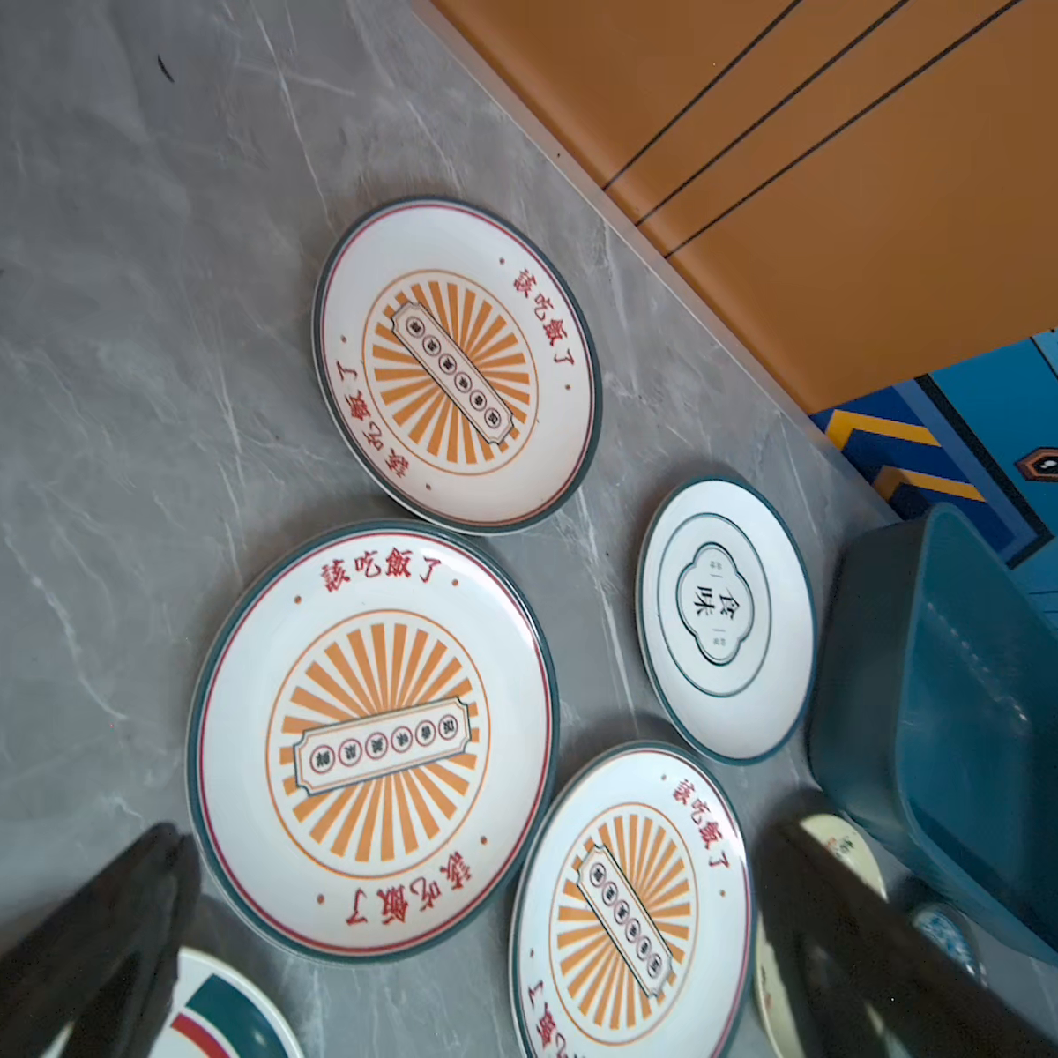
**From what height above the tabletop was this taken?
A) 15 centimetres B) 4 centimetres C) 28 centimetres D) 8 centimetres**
C

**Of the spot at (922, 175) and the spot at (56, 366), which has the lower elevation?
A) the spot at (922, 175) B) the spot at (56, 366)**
B

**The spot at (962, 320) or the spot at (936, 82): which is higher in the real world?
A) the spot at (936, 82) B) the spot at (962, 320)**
A

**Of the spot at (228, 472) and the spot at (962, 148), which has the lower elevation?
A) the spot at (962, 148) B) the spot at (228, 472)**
B

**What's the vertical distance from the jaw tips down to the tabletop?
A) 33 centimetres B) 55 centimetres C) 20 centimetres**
C

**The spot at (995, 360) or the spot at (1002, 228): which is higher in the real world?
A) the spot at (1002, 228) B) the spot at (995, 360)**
A

